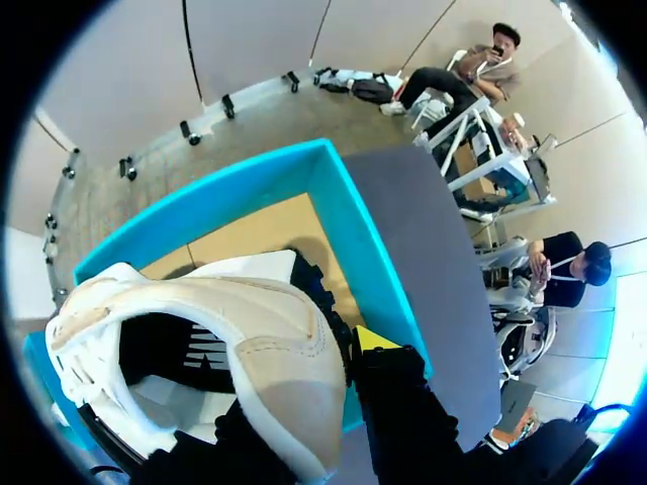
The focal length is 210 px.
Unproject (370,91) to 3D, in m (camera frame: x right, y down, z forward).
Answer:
(0.261, -1.244, 1.337)

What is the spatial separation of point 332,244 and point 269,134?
1.155 metres

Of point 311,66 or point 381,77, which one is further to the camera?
point 381,77

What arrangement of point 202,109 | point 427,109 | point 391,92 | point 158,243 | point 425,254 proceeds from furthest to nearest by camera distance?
point 427,109 > point 391,92 > point 202,109 > point 425,254 > point 158,243

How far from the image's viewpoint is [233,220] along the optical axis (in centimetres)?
29.4

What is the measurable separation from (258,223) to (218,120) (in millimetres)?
1273

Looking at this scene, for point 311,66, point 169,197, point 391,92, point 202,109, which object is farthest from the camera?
point 391,92

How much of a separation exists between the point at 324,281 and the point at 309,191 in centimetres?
14.0

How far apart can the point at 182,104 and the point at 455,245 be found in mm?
1441

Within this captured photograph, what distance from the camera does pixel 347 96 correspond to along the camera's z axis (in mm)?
1367

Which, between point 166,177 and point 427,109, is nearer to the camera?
point 166,177

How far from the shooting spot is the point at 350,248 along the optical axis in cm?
26.8

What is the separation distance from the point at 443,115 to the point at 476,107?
104.8cm

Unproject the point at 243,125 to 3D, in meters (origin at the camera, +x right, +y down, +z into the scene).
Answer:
(-0.601, -0.784, 1.099)

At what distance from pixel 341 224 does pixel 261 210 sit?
13.4 centimetres

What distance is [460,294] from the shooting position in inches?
15.81

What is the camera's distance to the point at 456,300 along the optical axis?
15.60 inches

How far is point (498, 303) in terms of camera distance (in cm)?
92.5

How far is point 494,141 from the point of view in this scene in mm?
738

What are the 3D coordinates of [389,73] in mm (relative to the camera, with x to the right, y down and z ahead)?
(466, -1566, 1380)

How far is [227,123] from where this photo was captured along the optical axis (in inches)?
42.13

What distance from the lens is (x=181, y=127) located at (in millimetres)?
876

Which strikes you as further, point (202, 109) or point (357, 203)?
point (202, 109)
